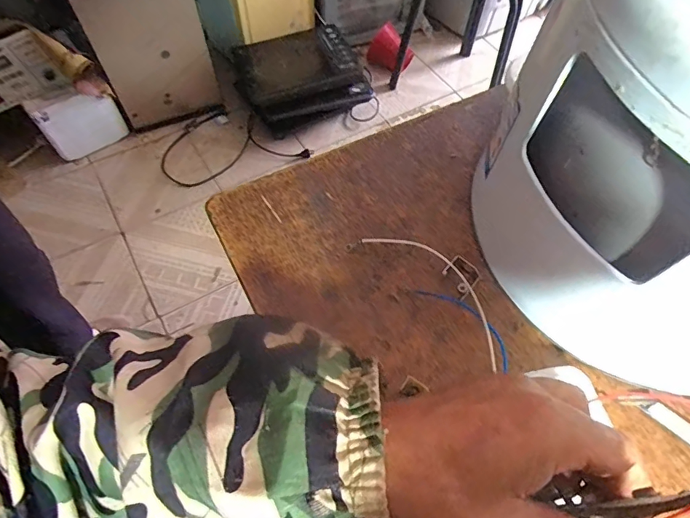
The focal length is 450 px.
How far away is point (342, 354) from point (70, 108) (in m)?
1.115

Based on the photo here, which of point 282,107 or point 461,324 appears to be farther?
point 282,107

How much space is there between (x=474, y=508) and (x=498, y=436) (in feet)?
0.108

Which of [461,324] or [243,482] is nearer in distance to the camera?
[243,482]

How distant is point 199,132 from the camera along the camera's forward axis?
4.059 ft

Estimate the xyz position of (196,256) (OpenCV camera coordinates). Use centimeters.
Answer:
(-39.7, -0.7, 120.7)

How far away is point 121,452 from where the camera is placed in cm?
22.0

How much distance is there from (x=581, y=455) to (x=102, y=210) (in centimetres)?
136.4

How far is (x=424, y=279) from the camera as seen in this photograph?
0.327m

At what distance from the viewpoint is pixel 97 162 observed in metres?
1.215

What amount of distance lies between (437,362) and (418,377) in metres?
0.017

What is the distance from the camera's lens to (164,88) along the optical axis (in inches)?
45.29

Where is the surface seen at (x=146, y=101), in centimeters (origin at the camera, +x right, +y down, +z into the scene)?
(-50.2, -39.9, 114.3)

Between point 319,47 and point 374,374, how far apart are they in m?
1.235

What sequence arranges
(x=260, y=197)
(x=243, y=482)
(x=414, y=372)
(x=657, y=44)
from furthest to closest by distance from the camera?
(x=260, y=197), (x=414, y=372), (x=243, y=482), (x=657, y=44)

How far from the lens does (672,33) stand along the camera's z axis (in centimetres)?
16.2

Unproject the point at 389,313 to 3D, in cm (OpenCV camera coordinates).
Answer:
(3.1, 3.8, 31.7)

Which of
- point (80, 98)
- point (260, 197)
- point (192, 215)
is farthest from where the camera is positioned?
point (192, 215)

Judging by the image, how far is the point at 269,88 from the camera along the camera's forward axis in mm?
1251

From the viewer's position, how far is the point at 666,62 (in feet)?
0.540

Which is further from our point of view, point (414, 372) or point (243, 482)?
point (414, 372)

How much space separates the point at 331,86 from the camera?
1.309 m

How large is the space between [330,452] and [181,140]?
1.169 m
